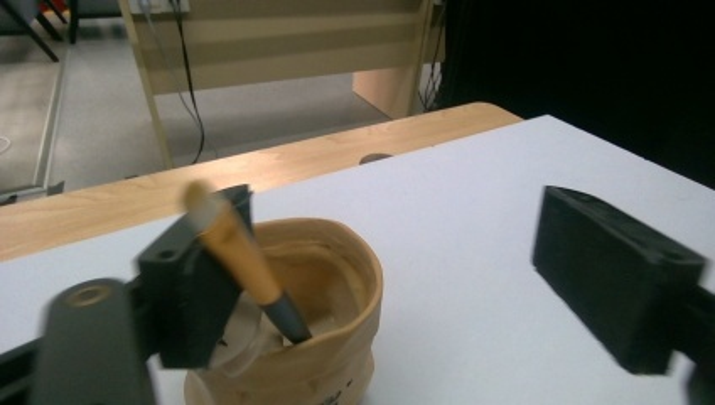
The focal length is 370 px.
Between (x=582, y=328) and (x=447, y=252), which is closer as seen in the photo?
(x=582, y=328)

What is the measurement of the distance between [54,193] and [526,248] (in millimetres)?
1712

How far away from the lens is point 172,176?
349 millimetres

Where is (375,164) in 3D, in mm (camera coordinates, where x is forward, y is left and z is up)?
(353, -17, 37)

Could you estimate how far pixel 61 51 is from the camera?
8.809 ft

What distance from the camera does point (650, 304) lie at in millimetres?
65

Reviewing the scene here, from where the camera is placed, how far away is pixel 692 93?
2.664 ft

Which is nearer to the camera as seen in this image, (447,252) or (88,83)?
(447,252)

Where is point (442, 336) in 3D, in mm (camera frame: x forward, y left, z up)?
(210, -49, -77)

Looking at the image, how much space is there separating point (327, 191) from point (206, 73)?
4.125ft

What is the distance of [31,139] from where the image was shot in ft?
5.515

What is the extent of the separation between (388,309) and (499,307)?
7.0 centimetres

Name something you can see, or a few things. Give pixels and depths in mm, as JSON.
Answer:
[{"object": "pouch-like cup", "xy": [360, 350], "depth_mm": 138}, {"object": "brush", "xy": [245, 267], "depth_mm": 75}]

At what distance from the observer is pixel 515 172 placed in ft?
1.168

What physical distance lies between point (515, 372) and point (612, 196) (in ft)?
0.734

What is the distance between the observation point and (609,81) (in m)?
0.943

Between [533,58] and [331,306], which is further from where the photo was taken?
[533,58]

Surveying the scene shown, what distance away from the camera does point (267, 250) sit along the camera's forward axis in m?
0.166
